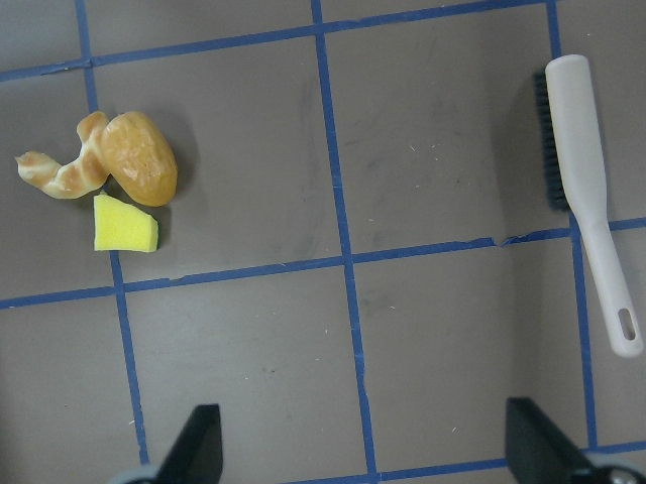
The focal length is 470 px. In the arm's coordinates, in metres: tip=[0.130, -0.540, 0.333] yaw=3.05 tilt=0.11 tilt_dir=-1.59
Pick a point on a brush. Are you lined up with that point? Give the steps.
Brush: pixel (585, 193)
Going straight down, the gripper lands at: (342, 299)
Error right in the picture ≈ 0.224 m
Error up in the picture ≈ 0.099 m
Picture right, in the arm's axes = (cos(yaw), sin(yaw)) = (cos(3.05), sin(3.05)) = (-0.996, 0.091)
Picture up, in the arm's axes = (-sin(yaw), cos(yaw)) = (-0.091, -0.996)
Move = error right × picture right + error up × picture up = 0.224 × (-0.996, 0.091) + 0.099 × (-0.091, -0.996) = (-0.232, -0.078) m
Target = tip + move = (0.130, -0.540) + (-0.232, -0.078) = (-0.102, -0.618) m
Length of the move = √((-0.232)² + (-0.078)²) = 0.245 m
Lined up (within 0.02 m)? 0.245 ≥ 0.02, so no
